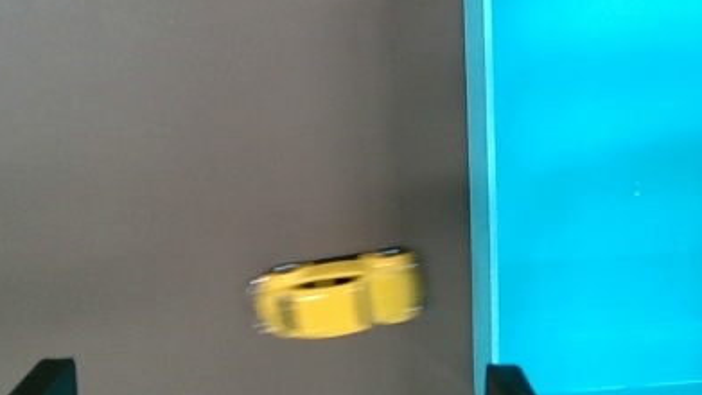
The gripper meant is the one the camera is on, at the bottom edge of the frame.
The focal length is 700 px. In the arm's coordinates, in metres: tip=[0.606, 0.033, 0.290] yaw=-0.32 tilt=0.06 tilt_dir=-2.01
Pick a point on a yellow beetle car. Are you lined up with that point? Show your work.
Yellow beetle car: at (322, 298)
Where the gripper would land: (315, 139)
Error right in the image ≈ 0.004 m
Error up in the image ≈ -0.099 m
Image right, in the arm's axes = (cos(yaw), sin(yaw)) = (cos(-0.32), sin(-0.32)) = (0.949, -0.315)
Image up, in the arm's axes = (-sin(yaw), cos(yaw)) = (0.315, 0.949)
Move = error right × image right + error up × image up = 0.004 × (0.949, -0.315) + (-0.099) × (0.315, 0.949) = (-0.027, -0.095) m
Target = tip + move = (0.606, 0.033) + (-0.027, -0.095) = (0.579, -0.062) m
Distance to move = √((-0.027)² + (-0.095)²) = 0.099 m
Lined up (within 0.02 m)? 0.099 ≥ 0.02, so no
